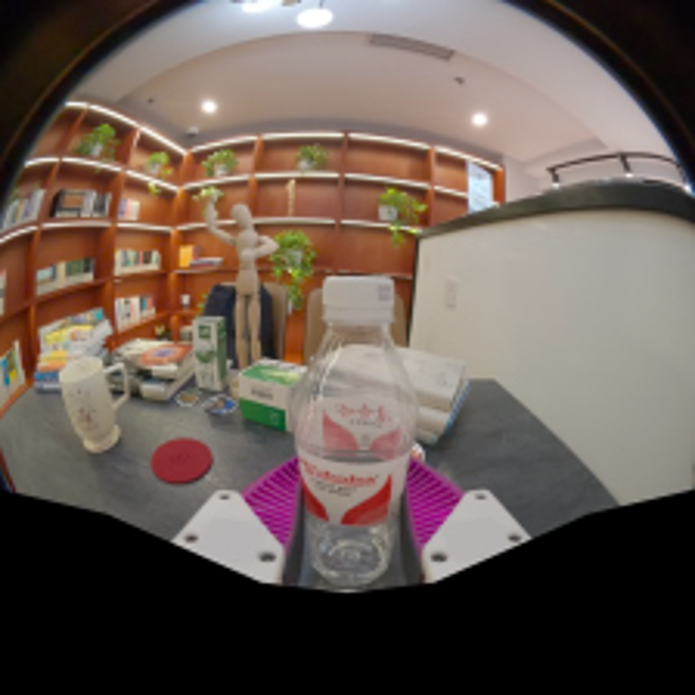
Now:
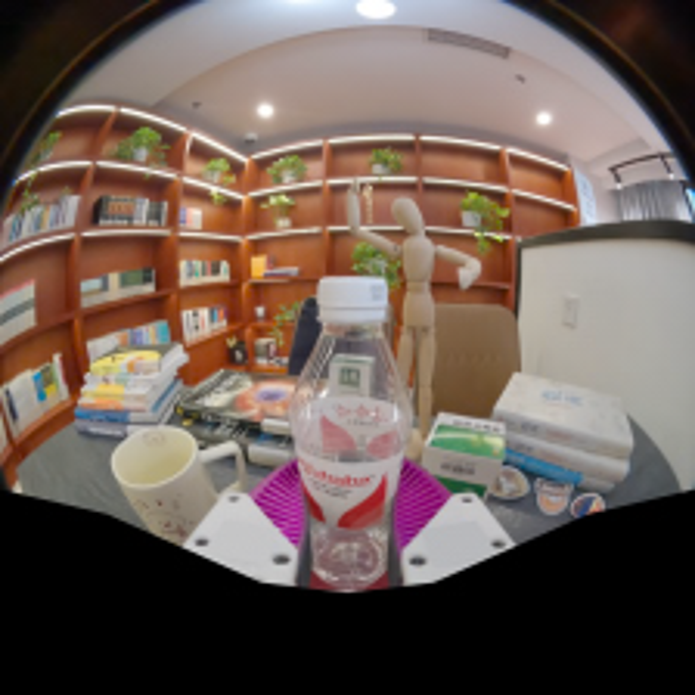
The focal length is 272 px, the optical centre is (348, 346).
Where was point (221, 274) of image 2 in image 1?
[152, 264]
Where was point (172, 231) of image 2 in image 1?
[112, 222]
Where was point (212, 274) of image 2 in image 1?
[144, 263]
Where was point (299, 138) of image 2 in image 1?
[236, 133]
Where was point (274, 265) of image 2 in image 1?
[200, 255]
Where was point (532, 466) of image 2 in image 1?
hidden
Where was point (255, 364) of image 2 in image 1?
hidden
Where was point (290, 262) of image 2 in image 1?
[214, 252]
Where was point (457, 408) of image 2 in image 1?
hidden
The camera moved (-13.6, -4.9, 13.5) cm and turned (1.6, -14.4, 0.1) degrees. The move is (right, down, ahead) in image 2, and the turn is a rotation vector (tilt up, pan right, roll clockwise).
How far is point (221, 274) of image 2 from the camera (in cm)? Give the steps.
Match in image 1: (152, 264)
Lens distortion: too large to triangulate
Depth ≈ 216.7 cm
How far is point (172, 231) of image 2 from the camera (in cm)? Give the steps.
Match in image 1: (112, 222)
Lens distortion: too large to triangulate
Depth ≈ 143.1 cm
